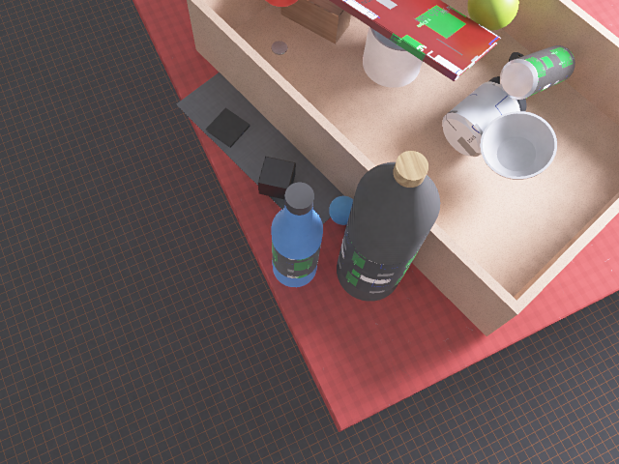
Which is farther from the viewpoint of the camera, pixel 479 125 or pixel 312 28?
pixel 312 28

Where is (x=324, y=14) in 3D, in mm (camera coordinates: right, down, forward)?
(22, -321, 966)

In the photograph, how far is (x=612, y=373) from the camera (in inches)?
60.03

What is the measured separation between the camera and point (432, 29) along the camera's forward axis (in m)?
0.875

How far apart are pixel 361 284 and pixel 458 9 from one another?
51.5 centimetres

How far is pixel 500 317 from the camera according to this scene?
787 mm

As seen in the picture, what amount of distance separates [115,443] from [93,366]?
178 mm

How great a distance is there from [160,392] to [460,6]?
1016 mm

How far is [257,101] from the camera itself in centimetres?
94.1

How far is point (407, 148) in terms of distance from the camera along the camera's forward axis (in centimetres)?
95.1

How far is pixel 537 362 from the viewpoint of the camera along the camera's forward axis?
152.7cm

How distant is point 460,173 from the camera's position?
0.940m

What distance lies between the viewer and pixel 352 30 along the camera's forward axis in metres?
1.023

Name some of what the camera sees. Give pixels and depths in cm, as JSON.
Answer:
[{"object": "ball", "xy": [340, 210], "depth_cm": 87.2}, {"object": "jar", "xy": [478, 116], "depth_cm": 88.8}]

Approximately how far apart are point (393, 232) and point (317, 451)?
3.040ft

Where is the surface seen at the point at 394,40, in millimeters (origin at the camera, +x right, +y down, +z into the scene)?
(109, -247, 839)

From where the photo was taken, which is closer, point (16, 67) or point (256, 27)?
point (256, 27)

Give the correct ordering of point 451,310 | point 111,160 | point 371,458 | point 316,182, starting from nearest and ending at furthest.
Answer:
point 451,310
point 316,182
point 371,458
point 111,160
